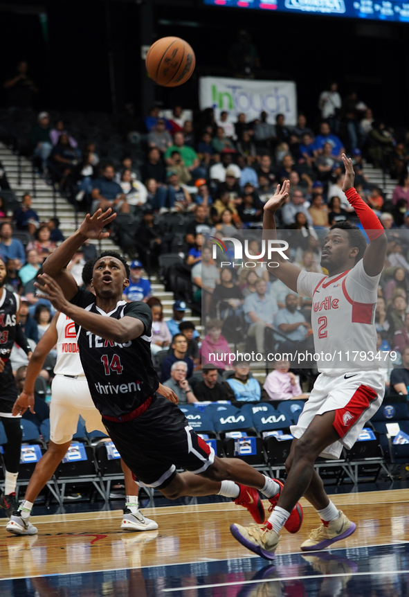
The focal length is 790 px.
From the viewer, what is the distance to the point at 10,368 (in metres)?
7.02

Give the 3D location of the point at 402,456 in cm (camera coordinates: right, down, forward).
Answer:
(237, 188, 942)

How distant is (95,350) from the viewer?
4734mm

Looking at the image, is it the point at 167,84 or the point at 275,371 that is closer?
the point at 167,84

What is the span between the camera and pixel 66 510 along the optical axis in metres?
7.78

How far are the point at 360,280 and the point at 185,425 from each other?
4.71 feet

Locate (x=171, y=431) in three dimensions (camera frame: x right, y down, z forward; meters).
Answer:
(-0.20, 0.81, 4.77)

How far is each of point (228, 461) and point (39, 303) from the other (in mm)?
6274

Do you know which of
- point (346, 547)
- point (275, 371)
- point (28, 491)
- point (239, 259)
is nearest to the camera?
point (346, 547)

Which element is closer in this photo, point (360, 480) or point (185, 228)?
point (360, 480)

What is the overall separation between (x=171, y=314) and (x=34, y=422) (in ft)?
15.8

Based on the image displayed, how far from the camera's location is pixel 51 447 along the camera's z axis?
629 centimetres

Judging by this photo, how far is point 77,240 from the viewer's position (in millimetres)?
4508

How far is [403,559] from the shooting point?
4641 millimetres

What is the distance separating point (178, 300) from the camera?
12.6 meters

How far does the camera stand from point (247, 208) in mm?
14734

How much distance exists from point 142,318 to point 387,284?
8.99 meters

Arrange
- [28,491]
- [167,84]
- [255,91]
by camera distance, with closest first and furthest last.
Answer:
[28,491], [167,84], [255,91]

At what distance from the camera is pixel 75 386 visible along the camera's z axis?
20.3 ft

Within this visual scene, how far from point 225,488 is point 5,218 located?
917 cm

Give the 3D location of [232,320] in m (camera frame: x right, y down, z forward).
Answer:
(0.43, 0.33, 11.89)

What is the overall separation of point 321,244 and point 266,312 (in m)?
2.04

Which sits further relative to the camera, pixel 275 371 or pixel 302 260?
pixel 302 260
